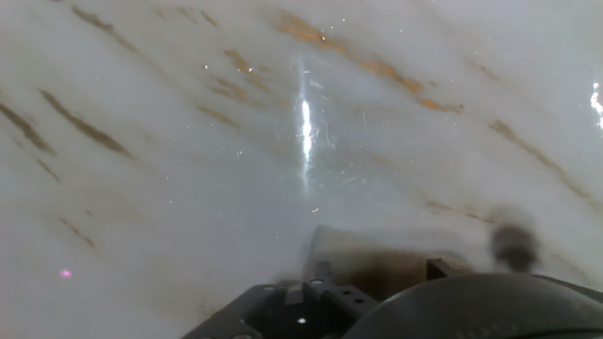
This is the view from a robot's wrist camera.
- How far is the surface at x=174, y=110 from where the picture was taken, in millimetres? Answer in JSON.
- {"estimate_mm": 273}
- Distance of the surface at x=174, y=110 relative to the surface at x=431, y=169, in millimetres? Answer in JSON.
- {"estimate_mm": 167}
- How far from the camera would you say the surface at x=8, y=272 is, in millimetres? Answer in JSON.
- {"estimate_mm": 273}
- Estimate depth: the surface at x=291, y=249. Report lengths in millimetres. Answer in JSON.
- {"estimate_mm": 267}
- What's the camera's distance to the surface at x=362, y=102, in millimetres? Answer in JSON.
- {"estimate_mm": 270}
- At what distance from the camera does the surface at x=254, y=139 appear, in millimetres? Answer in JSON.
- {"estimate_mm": 271}
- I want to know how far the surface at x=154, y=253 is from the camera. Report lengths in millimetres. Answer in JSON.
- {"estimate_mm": 270}
